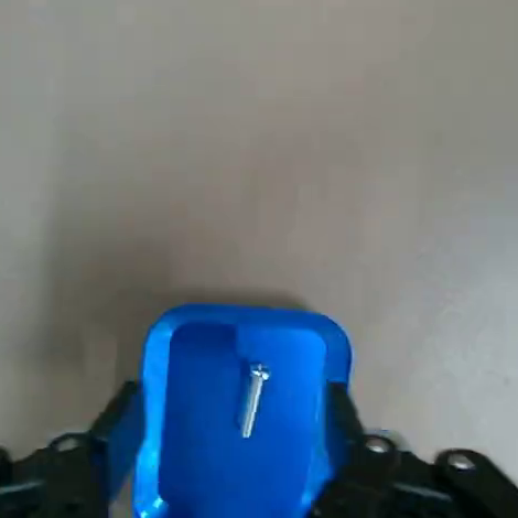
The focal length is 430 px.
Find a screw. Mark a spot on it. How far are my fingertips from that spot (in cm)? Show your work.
Where the fingertips would meet: pixel (237, 398), depth ≈ 15.6 cm
Screw: pixel (259, 371), depth ≈ 18.1 cm
Ahead = object depth - fingertip depth = 18.1 - 15.6 = 2.5 cm
Right of the fingertips ≈ 0.8 cm
Down from the fingertips ≈ -0.3 cm
Total distance = √(ahead² + right² + down²) = √(2.5² + 0.8² + (-0.3)²) = 2.6 cm
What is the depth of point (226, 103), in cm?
17.2
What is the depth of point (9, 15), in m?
0.159
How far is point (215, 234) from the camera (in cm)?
17.9
